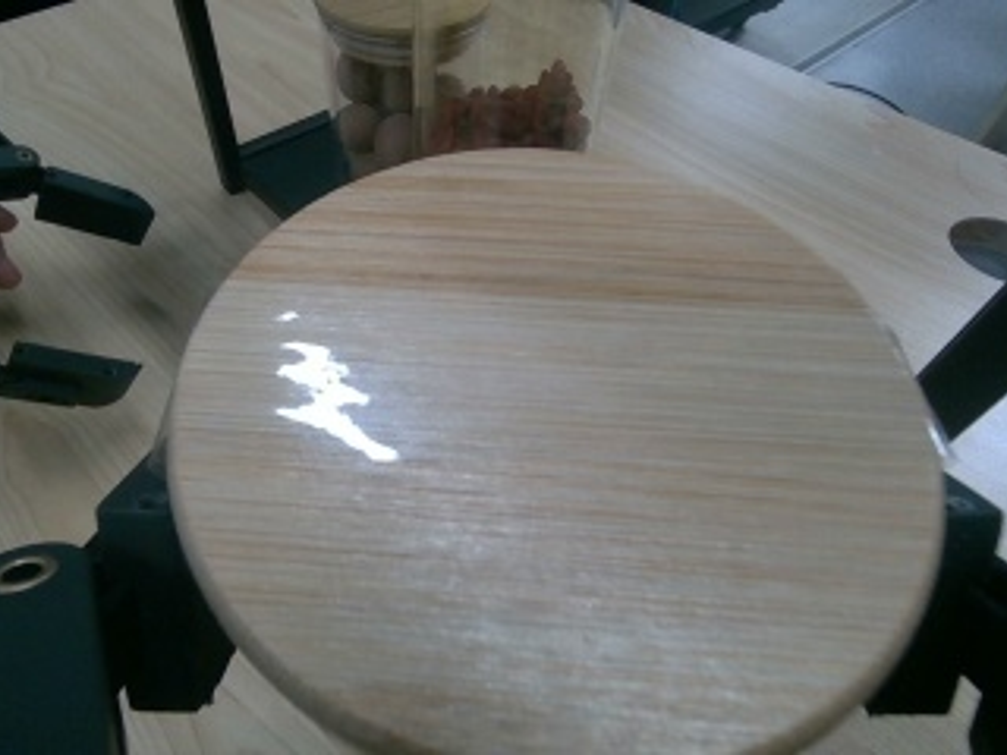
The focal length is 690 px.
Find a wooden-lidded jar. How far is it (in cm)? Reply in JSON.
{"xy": [558, 432], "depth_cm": 7.0}
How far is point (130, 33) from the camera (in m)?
0.43
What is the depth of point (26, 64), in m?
0.41
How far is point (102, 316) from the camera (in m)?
0.28
